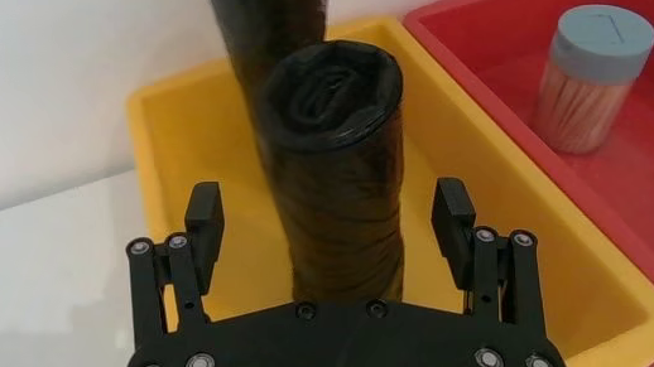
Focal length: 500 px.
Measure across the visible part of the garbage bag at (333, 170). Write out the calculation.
Physical size ≈ 4.3 cm
Endpoints: (266, 171), (402, 170)
Size in pixels = √((402 − 266)² + (171 − 170)²) = 136 px
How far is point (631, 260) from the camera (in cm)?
20.2
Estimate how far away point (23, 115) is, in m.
0.290
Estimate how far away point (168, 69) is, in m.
0.305
